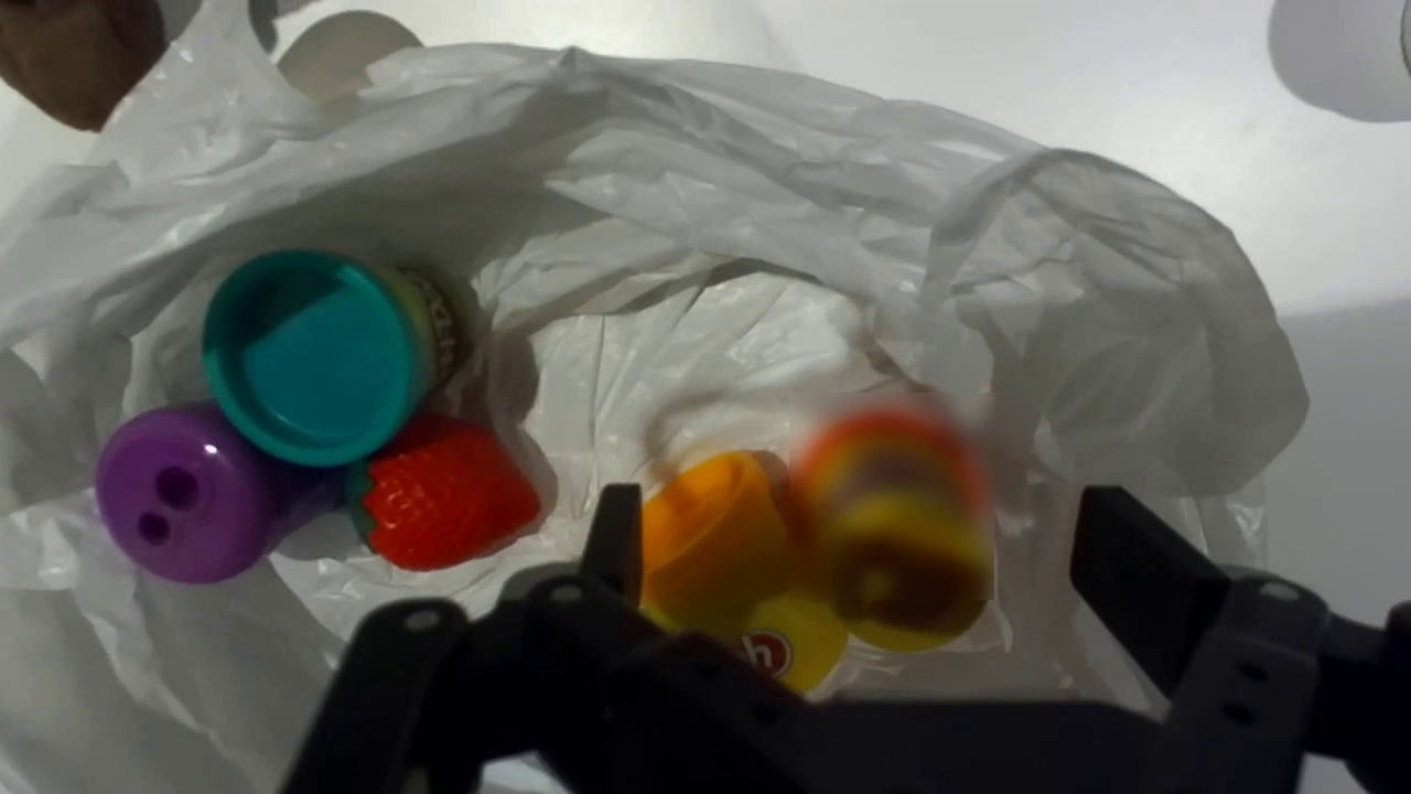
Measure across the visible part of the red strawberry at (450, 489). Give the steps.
True span ~ 4.3 cm
Opposite edges: (373, 550), (503, 448)
Span in the image = sqrt((503 - 373)**2 + (550 - 448)**2) = 165 px
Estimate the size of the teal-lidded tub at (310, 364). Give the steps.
True span ~ 5.1 cm
Opposite edges: (305, 467), (347, 258)
Span in the image = sqrt((347 - 305)**2 + (467 - 258)**2) = 213 px
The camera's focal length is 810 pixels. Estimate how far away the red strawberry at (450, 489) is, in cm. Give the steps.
Distance = focal length * true span / span in the image = 810 * 4.3 / 165 = 21.1 cm
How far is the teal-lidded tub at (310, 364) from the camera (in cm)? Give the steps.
Distance = focal length * true span / span in the image = 810 * 5.1 / 213 = 19.4 cm
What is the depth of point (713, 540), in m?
0.201
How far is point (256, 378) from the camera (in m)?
0.193
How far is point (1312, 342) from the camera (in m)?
0.217
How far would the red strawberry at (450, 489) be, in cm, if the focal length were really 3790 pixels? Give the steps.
Distance = focal length * true span / span in the image = 3790 * 4.3 / 165 = 98.8 cm
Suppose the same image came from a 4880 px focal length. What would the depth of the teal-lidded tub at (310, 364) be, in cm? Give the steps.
Distance = focal length * true span / span in the image = 4880 * 5.1 / 213 = 116.8 cm
